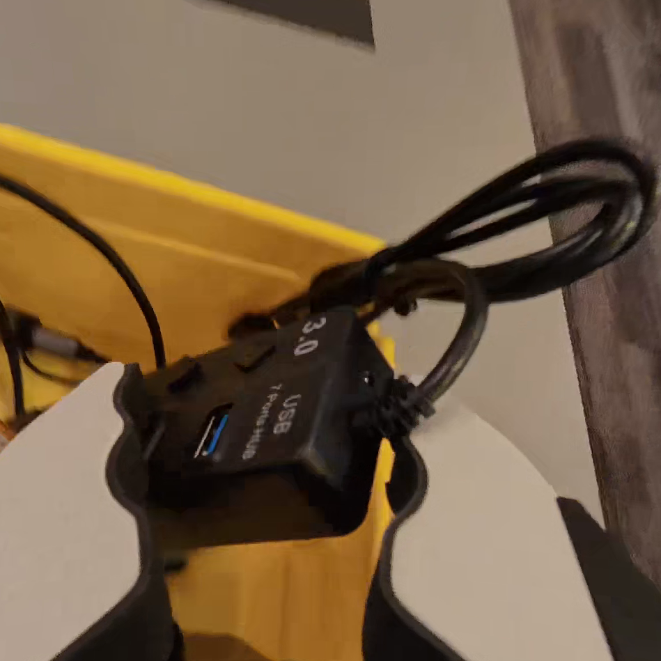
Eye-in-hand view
As seen in the photo, which lies farther from the camera: the spot at (127, 518) or the spot at (67, 334)? spot at (67, 334)
Is the spot at (498, 107) in excess of 0.6 meters from the lens? Yes or no? no
How far into the scene is the spot at (373, 243), counting from the camera? Answer in meters. Leave out the unit. 0.201
Please compute the straight-line distance between the spot at (127, 518) and the spot at (498, 107). Answer in meters. Leave out the unit. 0.416
